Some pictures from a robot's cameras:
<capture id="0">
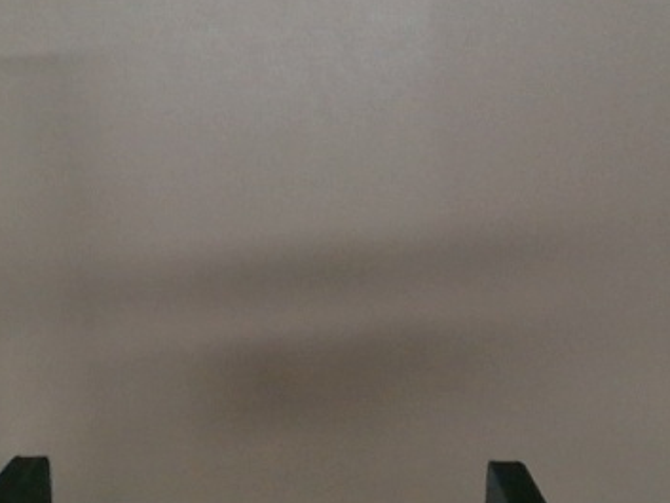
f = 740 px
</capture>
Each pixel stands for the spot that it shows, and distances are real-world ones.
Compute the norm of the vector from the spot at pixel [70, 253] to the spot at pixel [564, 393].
around 37.1 centimeters
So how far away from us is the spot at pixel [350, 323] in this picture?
around 53.5 centimeters
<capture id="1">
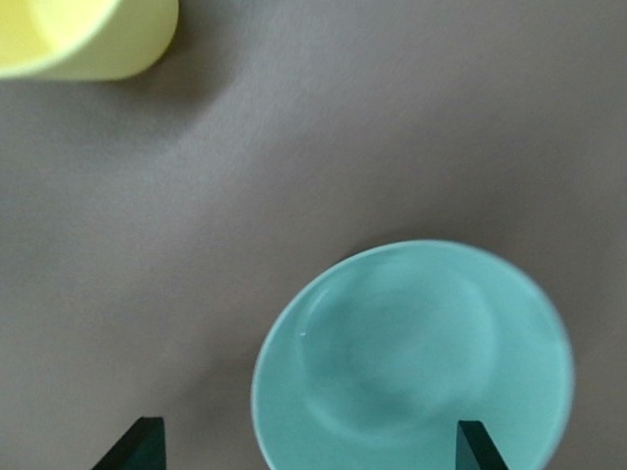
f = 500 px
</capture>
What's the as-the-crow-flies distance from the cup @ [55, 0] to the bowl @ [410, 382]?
around 21.5 centimeters
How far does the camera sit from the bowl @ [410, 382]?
around 22.8 centimeters
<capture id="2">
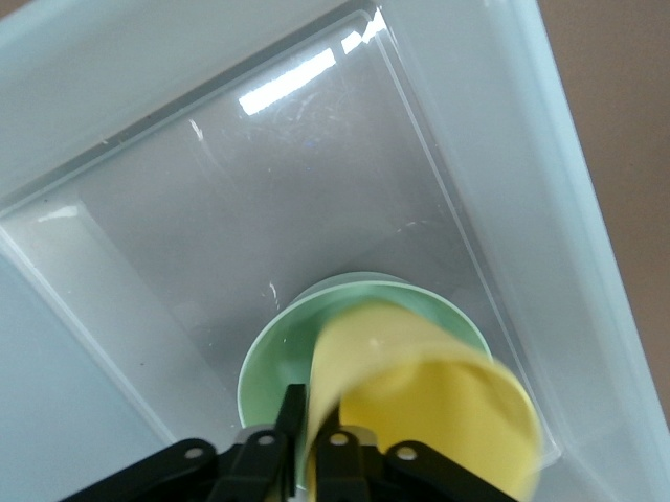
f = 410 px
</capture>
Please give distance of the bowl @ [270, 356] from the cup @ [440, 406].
around 8.7 centimeters
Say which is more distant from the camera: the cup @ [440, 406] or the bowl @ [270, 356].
the bowl
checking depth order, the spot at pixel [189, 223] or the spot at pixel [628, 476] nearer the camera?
the spot at pixel [189, 223]
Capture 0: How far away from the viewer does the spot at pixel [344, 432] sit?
around 55.4 centimeters
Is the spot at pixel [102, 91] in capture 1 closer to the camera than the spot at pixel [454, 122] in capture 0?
yep
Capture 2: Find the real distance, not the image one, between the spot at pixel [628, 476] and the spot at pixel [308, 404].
around 26.0 centimeters
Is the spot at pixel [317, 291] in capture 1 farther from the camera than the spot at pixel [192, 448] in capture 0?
nope
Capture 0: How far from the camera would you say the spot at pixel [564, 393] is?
around 54.7 centimeters
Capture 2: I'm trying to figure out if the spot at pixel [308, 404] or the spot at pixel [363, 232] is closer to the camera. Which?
the spot at pixel [308, 404]
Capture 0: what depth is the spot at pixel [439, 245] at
around 52.3 centimeters
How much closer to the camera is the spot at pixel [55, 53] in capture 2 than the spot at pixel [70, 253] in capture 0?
34.3 centimeters
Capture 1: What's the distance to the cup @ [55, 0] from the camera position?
around 19.1 centimeters
